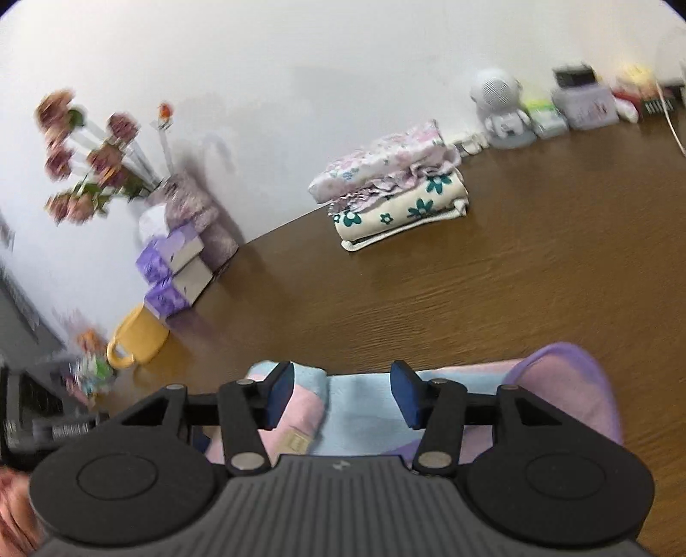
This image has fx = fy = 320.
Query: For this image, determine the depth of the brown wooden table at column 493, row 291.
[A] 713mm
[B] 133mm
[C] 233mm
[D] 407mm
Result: C
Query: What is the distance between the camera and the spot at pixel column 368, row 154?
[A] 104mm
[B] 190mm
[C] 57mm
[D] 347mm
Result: D
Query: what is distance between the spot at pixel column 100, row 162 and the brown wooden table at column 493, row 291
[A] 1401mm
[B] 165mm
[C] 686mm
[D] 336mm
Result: C
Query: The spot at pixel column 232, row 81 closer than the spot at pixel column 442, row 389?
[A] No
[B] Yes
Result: A
